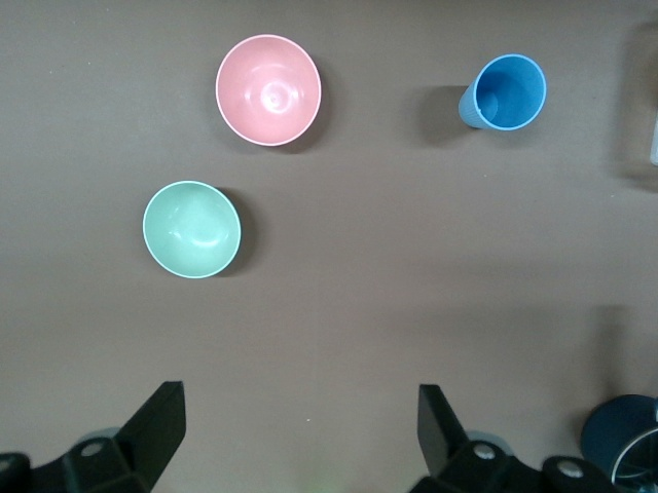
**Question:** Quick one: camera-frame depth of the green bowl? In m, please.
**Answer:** 0.587 metres

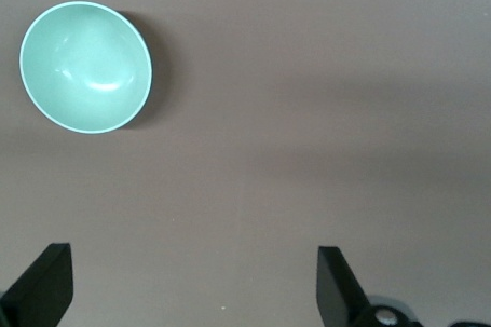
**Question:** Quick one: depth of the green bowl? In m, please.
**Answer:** 0.462 metres

